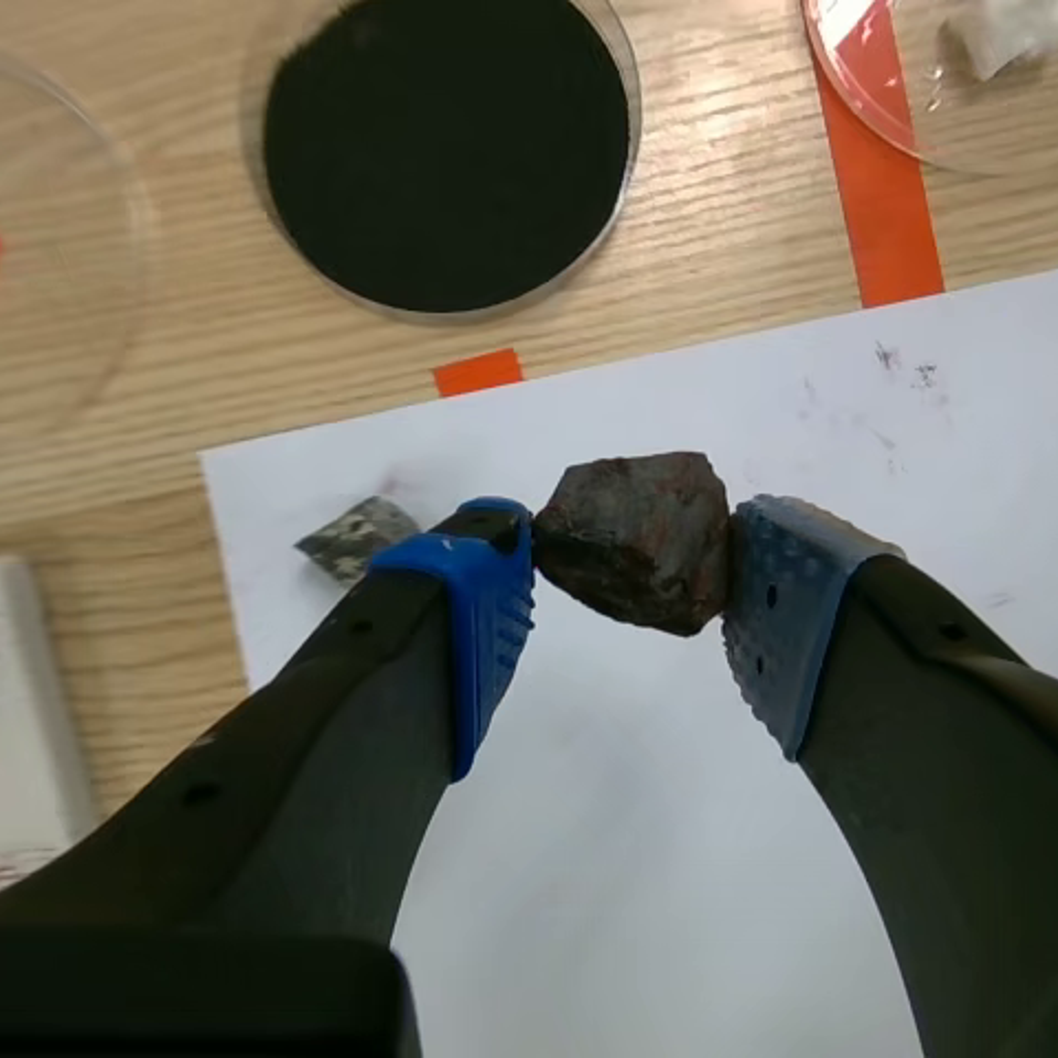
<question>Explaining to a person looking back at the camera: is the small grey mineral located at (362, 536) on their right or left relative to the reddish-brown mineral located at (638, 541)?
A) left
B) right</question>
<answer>B) right</answer>
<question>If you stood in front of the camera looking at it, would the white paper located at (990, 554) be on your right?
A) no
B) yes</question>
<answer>A) no</answer>
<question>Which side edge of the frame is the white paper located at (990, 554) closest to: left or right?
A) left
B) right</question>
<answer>B) right</answer>
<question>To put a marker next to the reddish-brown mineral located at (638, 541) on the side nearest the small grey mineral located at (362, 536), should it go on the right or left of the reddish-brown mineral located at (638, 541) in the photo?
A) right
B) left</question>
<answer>B) left</answer>
